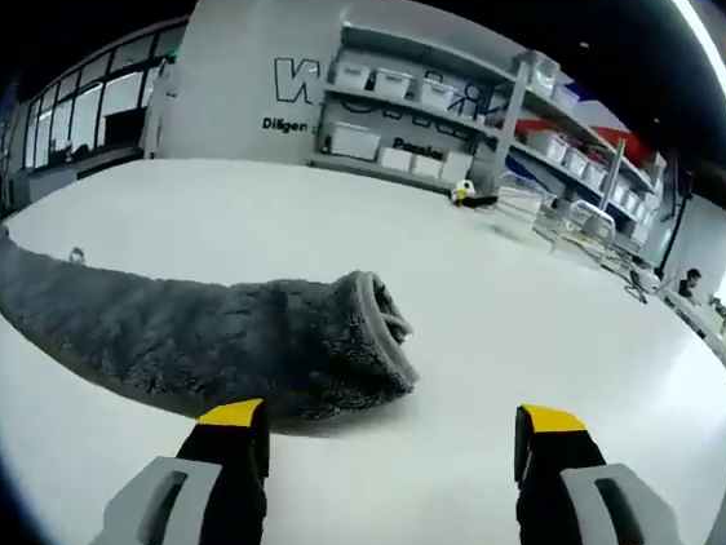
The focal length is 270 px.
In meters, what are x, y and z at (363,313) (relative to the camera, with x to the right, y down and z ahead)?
(0.000, 0.020, 0.132)

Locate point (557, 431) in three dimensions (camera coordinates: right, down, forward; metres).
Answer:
(0.069, 0.057, 0.067)

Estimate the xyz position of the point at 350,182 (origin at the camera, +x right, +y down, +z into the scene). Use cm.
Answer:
(-4.0, -27.4, 80.3)

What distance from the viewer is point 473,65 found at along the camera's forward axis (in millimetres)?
1632

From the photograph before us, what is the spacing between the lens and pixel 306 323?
13.7 cm

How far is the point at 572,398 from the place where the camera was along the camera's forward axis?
0.168 meters

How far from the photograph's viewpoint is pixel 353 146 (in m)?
2.085

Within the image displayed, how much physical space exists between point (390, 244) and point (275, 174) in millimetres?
511

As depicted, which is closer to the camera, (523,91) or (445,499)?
(445,499)

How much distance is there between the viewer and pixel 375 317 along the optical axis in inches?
5.27

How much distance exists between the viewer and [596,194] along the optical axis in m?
2.390

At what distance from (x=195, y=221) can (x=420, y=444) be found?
39.0 centimetres

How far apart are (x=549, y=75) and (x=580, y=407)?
2.780 metres

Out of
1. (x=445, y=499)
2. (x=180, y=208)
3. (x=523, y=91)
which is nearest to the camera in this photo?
(x=445, y=499)

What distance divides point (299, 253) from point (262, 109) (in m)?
2.557

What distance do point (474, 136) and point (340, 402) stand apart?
2906mm

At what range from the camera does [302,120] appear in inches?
88.91

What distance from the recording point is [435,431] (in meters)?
0.138

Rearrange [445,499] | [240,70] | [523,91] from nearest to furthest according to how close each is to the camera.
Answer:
[445,499], [523,91], [240,70]

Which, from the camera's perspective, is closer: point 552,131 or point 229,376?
point 229,376

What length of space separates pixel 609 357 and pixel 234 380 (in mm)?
401

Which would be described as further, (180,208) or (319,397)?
(180,208)

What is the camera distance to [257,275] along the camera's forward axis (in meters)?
0.252
